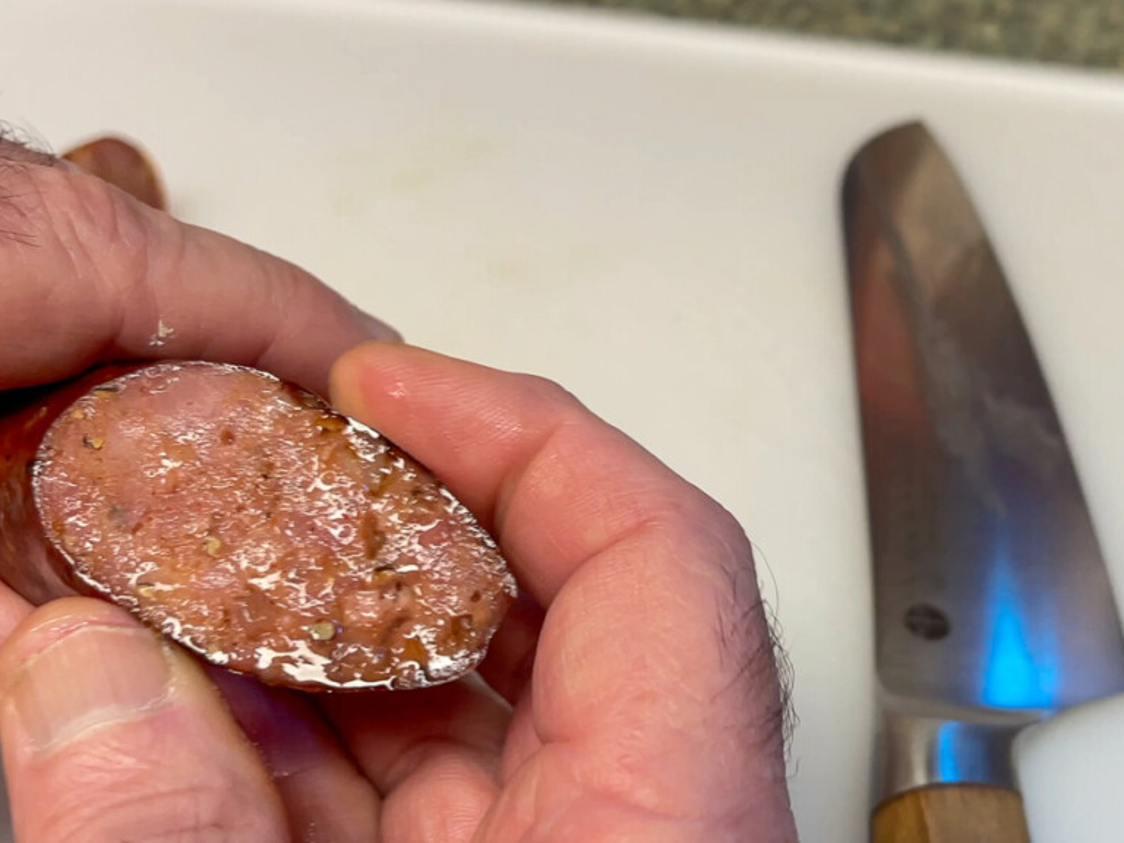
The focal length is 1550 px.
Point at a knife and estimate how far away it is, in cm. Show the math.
Pixel: (963, 507)
Endpoints: (915, 123), (998, 837)
Apparent span = sqrt((998 - 915)^2 + (837 - 123)^2) = 719 px
Physical span ≈ 18.5 cm
Distance = focal length * physical span / apparent span = 1550 * 18.5 / 719 = 39.9 cm
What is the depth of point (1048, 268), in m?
0.47
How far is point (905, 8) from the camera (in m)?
0.54
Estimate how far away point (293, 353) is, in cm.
37.9
